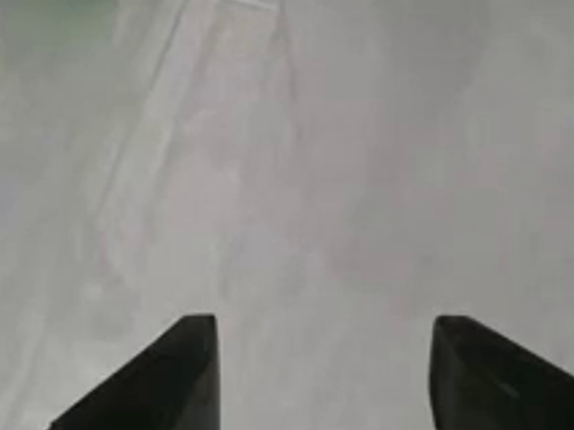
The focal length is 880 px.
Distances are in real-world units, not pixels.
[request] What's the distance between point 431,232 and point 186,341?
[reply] 304 millimeters.
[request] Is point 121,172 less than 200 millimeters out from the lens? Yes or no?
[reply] No.
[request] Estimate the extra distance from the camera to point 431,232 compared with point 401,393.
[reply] 60 millimeters.
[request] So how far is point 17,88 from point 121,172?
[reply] 68 millimeters.
